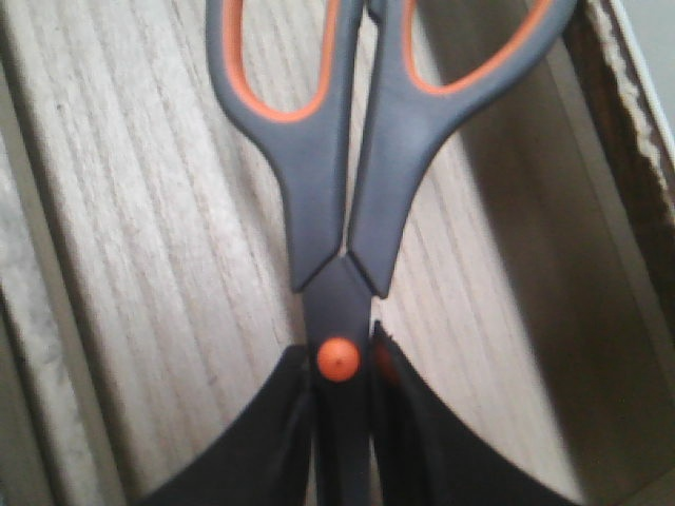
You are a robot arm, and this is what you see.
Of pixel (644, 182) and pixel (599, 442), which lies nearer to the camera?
Pixel (644, 182).
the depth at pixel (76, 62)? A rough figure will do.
16 cm.
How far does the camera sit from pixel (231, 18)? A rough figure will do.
11 cm.
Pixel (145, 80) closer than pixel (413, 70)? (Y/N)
N.
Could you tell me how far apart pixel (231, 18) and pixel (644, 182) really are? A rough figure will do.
11 cm.
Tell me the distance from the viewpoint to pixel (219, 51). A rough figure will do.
12 cm.
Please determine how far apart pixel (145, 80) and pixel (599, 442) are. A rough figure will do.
22 cm.
